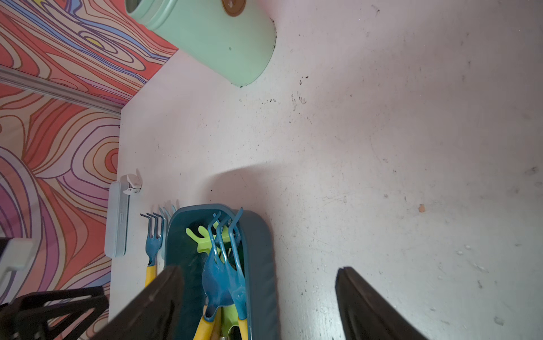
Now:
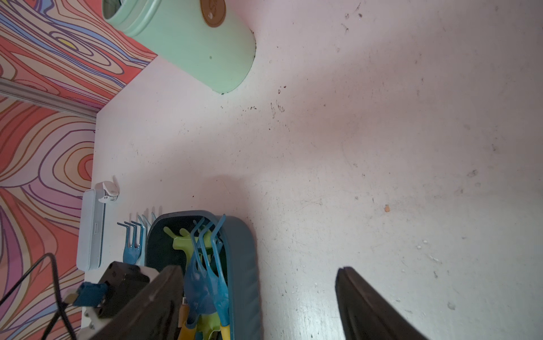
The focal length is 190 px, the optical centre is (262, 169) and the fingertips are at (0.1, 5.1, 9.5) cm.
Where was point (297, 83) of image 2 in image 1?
[320, 73]
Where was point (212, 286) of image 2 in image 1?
[230, 279]
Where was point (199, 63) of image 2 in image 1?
[218, 54]
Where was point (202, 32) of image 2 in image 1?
[222, 22]
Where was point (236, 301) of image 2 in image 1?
[253, 295]
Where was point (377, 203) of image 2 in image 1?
[411, 202]
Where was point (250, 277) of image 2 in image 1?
[266, 273]
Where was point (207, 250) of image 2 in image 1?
[225, 243]
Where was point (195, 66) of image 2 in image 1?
[214, 58]
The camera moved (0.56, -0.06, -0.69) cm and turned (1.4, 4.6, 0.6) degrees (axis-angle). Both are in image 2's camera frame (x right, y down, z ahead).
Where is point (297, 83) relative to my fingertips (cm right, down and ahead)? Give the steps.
Match in image 1: (320, 73)
Lens distortion: small
Without the rotation = (320, 73) rotated by (-1.4, -4.6, -0.6) degrees = (302, 80)
Parallax in x = 302 − 297 = 5 px, too small to triangulate
Depth ≈ 24.8 cm
Right of the camera ≈ 4.5 cm
Down from the camera ≈ -10.5 cm
From the fingertips = (right, down, depth) − fingertips = (4.5, -10.5, 24.8) − (0.1, 5.1, 9.5) = (4.4, -15.6, 15.3) cm
Between the fingers? no
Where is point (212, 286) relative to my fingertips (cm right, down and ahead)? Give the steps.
Match in image 1: (230, 279)
Lens distortion: small
Without the rotation = (230, 279) rotated by (-1.4, -4.6, -0.6) degrees = (215, 288)
Parallax in x = 215 − 212 = 3 px, too small to triangulate
Depth ≈ 22.7 cm
Right of the camera ≈ -6.0 cm
Down from the camera ≈ 12.9 cm
From the fingertips = (right, down, depth) − fingertips = (-6.0, 12.9, 22.7) − (0.1, 5.1, 9.5) = (-6.1, 7.8, 13.2) cm
Between the fingers? no
